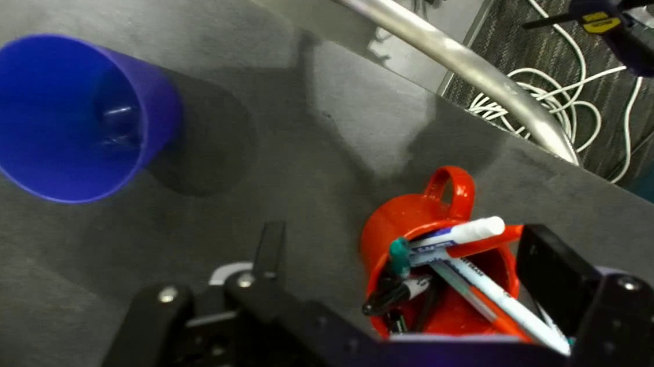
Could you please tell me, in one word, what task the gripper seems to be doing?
Grasping

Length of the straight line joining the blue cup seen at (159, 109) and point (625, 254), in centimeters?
approximately 36.7 cm

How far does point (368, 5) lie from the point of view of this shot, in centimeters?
approximately 37.8 cm

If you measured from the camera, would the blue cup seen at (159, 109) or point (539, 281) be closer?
point (539, 281)

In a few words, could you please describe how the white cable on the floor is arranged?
Loosely coiled and tangled

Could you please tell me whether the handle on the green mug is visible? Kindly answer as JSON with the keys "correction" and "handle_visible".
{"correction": "The mug with a handle is red, not green.", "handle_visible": true}

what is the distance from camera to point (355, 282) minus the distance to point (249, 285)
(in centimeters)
approximately 22.7 cm

